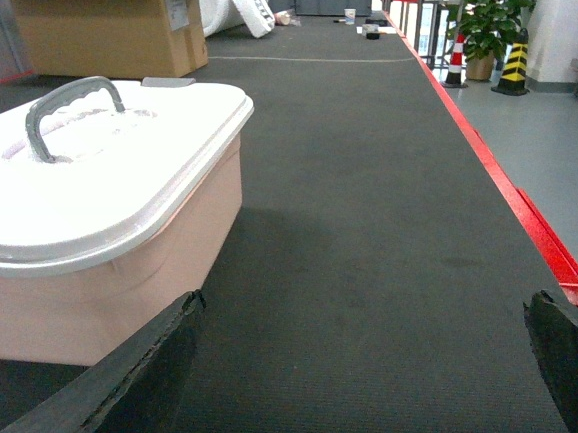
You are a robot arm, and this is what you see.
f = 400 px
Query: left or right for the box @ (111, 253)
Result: Left
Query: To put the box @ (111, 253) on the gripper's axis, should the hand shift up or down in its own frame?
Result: Down
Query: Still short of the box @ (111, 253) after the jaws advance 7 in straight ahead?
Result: No
